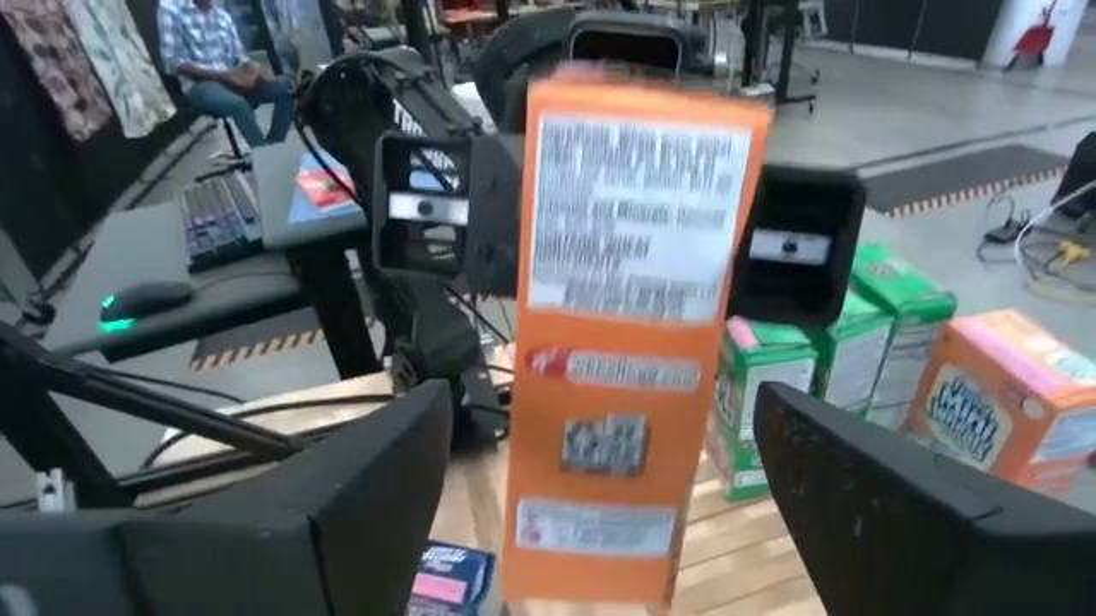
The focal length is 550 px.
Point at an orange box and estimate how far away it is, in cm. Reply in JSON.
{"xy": [644, 153], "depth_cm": 9.7}
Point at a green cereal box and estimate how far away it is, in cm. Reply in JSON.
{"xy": [766, 353], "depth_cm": 30.1}
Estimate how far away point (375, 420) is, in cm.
8.5
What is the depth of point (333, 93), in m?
0.451
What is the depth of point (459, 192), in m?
0.209
